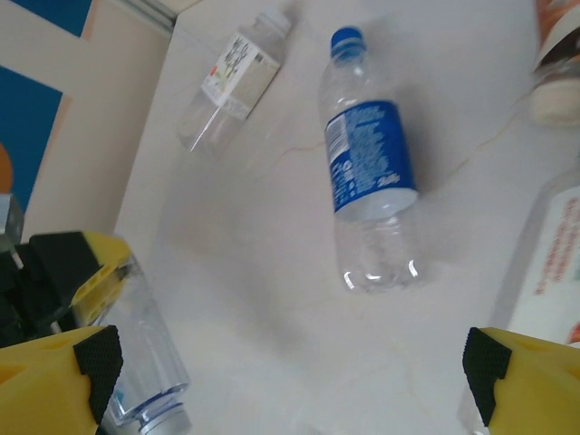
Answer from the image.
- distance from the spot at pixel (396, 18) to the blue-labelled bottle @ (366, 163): 17.3 cm
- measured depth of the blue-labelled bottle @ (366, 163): 25.0 cm
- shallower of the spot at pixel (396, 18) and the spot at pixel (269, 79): The spot at pixel (396, 18)
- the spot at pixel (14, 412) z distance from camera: 6.0 cm
